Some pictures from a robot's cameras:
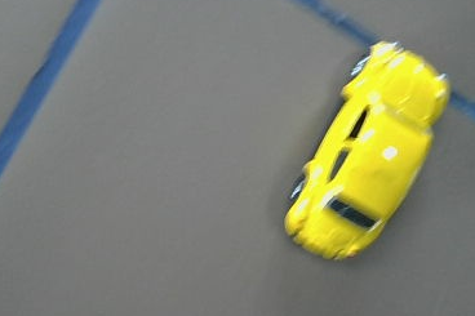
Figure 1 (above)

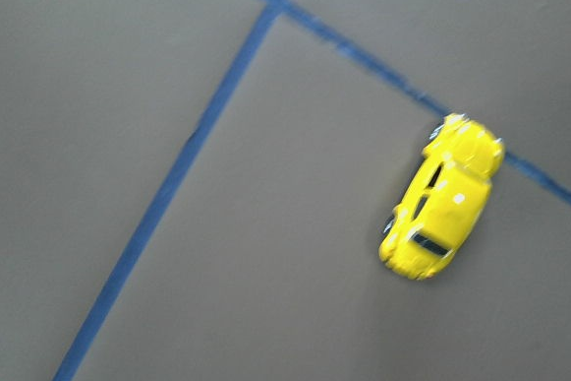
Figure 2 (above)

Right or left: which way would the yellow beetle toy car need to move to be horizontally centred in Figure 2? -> left
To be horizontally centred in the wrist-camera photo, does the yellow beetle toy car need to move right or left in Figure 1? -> left
